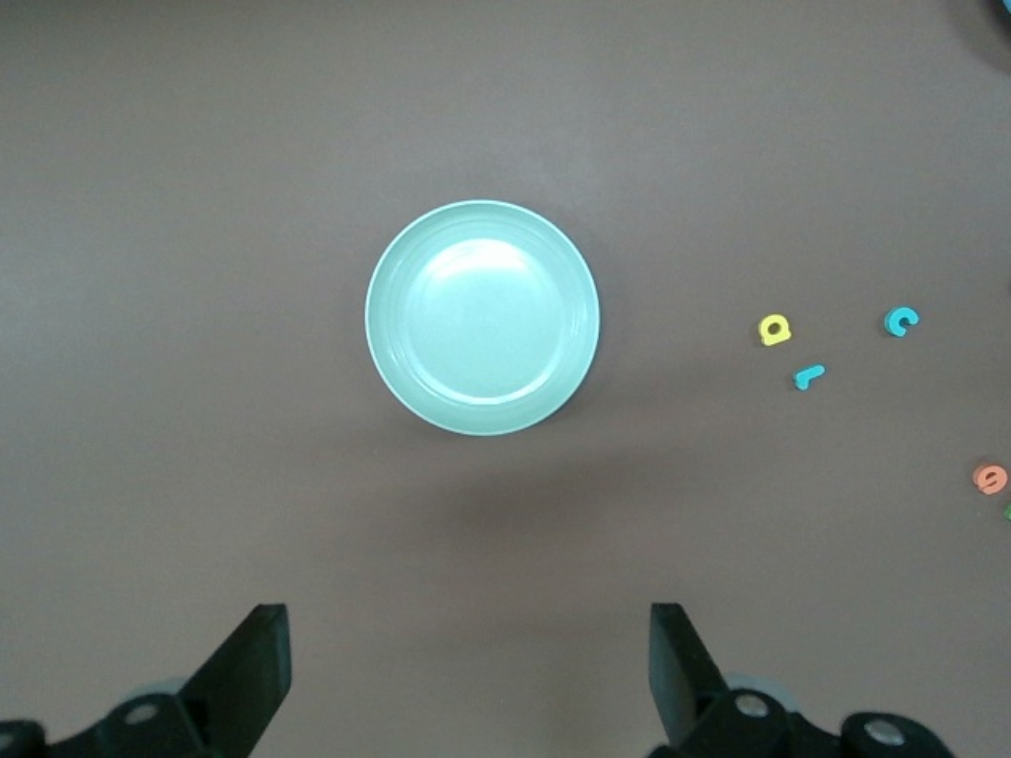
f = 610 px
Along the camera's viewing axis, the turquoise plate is 0.535 meters out.
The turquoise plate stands 0.021 meters high.
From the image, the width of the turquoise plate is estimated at 0.196 meters.
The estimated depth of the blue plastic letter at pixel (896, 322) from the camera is 0.530 meters.
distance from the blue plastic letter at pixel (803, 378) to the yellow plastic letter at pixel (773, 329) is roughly 0.052 meters
